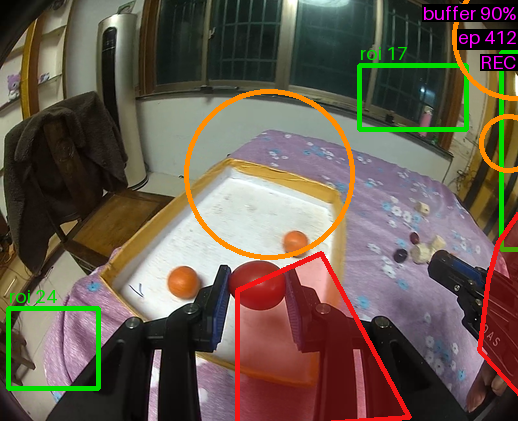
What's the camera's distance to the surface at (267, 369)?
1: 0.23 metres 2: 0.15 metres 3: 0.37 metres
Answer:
2
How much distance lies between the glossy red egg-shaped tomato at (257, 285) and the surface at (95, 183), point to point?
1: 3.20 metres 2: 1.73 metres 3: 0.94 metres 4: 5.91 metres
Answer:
3
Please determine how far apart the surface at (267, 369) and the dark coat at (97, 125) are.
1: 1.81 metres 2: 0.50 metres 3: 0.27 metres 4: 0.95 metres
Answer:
4
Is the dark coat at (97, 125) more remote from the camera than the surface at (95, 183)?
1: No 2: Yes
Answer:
1
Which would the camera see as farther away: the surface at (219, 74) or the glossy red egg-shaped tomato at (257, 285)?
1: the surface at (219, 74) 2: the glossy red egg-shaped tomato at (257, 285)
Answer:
1
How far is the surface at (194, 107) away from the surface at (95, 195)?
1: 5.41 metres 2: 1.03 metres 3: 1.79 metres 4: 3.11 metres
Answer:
2
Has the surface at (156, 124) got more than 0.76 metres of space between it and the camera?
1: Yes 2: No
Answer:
1
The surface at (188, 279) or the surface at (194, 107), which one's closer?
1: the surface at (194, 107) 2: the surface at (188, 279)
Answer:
2
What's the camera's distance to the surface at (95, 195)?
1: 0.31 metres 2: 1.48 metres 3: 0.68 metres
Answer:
3
